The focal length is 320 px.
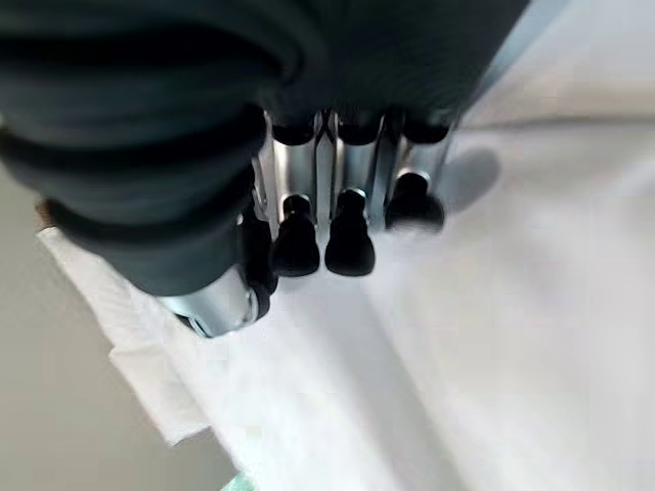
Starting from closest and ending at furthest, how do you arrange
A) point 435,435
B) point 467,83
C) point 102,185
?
1. point 102,185
2. point 467,83
3. point 435,435

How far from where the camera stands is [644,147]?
9.7cm

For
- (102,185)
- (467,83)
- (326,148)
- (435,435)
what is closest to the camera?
(102,185)

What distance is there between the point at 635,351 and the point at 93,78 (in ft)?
0.569

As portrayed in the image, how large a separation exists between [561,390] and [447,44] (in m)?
0.144

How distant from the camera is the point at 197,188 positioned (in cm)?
6.2

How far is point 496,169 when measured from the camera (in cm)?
12.2

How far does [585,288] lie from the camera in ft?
0.389

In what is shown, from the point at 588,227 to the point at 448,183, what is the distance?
49 mm

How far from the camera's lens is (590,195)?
108 mm

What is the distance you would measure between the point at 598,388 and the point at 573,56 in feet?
0.400

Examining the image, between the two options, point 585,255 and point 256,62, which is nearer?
point 256,62

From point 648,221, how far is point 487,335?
0.231 feet

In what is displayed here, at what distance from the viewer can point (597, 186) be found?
0.107m

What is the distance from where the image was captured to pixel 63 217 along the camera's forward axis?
0.212ft

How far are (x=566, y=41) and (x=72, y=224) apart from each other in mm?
144

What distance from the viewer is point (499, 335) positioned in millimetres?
144

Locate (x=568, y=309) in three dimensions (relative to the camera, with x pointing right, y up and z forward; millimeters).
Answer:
(99, -18, 124)

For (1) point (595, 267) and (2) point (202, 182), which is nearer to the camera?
(2) point (202, 182)

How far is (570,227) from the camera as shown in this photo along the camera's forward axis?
0.115 meters

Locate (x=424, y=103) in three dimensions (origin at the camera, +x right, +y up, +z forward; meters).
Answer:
(0.030, 0.042, 0.087)

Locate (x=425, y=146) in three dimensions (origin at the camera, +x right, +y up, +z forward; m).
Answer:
(0.033, 0.034, 0.095)
